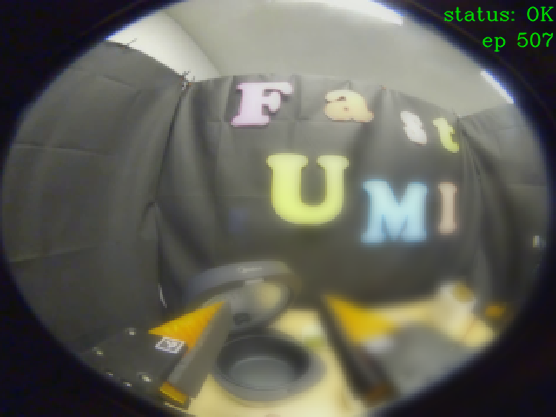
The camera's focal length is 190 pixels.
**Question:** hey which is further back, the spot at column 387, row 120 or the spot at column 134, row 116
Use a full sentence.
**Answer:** Comparing the spot at column 134, row 116 and the spot at column 387, row 120, the more distant object is the spot at column 387, row 120.

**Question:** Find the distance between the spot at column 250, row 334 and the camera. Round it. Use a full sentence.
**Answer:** In this image, the depth of the spot at column 250, row 334 is roughly 0.35m.

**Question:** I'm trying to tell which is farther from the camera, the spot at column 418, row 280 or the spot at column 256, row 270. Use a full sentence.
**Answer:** Of the pair the spot at column 418, row 280 and the spot at column 256, row 270, the one farther out is the spot at column 418, row 280.

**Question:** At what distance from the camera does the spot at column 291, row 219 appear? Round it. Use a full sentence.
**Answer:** Relative to the camera, the spot at column 291, row 219 sits at a depth of 0.78m.

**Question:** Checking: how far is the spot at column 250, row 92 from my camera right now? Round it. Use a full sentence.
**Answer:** The camera sees the spot at column 250, row 92 at a depth of 0.83m.

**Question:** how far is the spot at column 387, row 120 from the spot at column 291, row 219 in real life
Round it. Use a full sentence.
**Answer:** The distance from the spot at column 291, row 219 to the spot at column 387, row 120 is 0.78m.

